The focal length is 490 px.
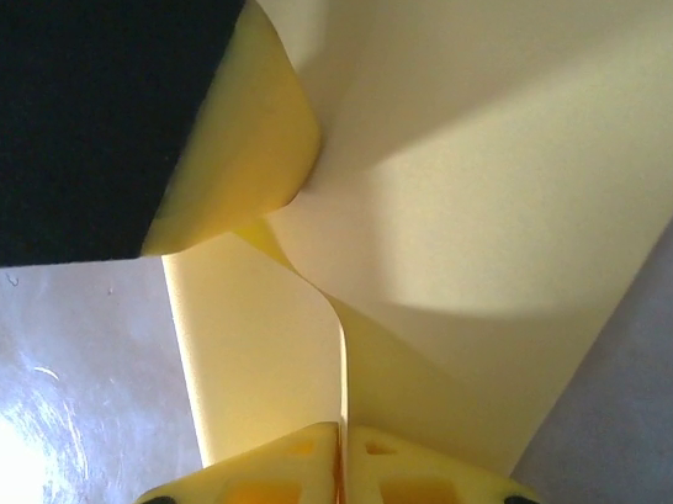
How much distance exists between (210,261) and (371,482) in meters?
0.063

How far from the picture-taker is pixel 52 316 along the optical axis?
0.143 meters

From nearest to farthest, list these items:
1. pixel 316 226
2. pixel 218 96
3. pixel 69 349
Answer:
pixel 218 96
pixel 316 226
pixel 69 349

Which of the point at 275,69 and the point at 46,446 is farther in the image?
the point at 46,446

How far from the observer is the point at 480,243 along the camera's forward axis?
81 mm

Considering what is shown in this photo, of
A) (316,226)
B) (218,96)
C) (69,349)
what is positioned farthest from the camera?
(69,349)

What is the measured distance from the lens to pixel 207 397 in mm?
111

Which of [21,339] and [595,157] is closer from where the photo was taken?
[595,157]

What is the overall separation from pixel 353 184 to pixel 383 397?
0.133 ft

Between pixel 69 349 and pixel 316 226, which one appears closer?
pixel 316 226

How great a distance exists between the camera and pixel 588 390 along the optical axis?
74 millimetres

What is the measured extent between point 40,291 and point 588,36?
0.154 meters

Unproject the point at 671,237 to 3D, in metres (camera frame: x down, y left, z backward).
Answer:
(-0.002, -0.048, -0.069)

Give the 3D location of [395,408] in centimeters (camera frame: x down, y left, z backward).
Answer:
(2.9, -1.1, -8.8)

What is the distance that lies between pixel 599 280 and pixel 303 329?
54 mm

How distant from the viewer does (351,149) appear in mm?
93

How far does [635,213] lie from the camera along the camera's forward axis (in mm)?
70

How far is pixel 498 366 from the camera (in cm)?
8.0

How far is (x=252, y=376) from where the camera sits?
10.5cm

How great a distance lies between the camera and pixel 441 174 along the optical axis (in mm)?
84

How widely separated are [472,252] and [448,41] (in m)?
0.036

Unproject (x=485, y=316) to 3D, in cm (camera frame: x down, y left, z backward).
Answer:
(1.1, -2.5, -8.0)

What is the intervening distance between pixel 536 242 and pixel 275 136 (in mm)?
44
